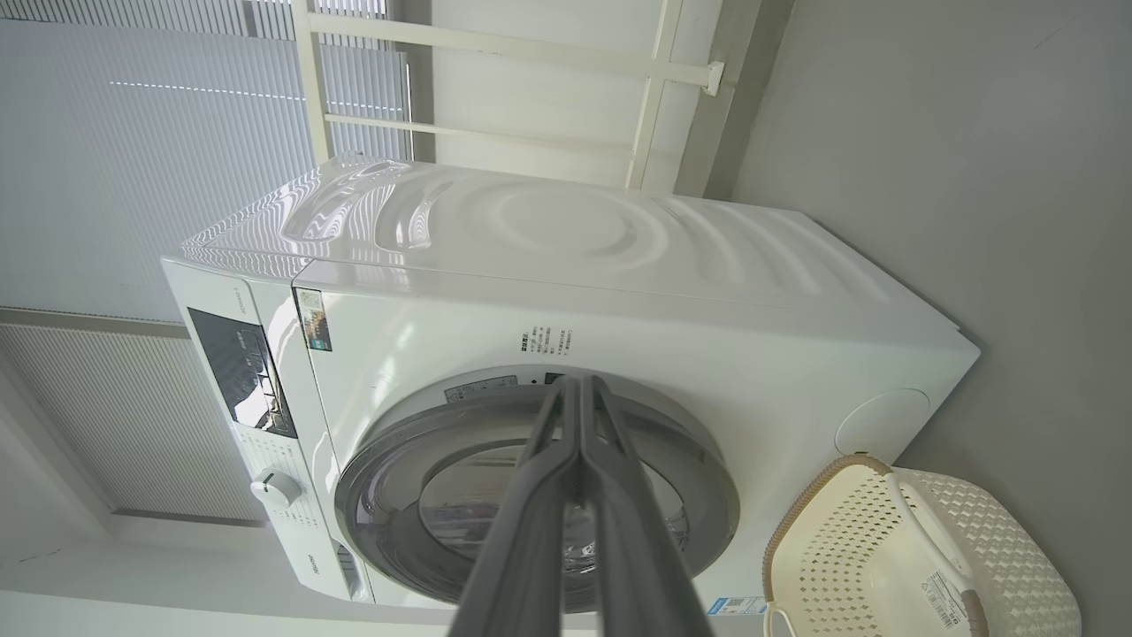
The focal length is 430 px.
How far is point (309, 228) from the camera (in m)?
0.468
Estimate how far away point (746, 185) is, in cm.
106.0
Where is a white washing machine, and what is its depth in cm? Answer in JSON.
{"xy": [414, 286], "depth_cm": 40.1}
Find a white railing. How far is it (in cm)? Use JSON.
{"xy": [654, 67], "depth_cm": 109.8}
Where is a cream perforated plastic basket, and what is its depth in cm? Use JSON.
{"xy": [902, 556], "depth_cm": 54.8}
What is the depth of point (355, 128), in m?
1.241
